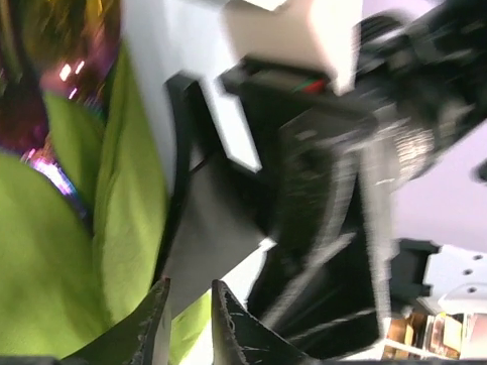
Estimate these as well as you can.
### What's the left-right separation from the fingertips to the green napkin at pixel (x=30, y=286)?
5.8 centimeters to the left

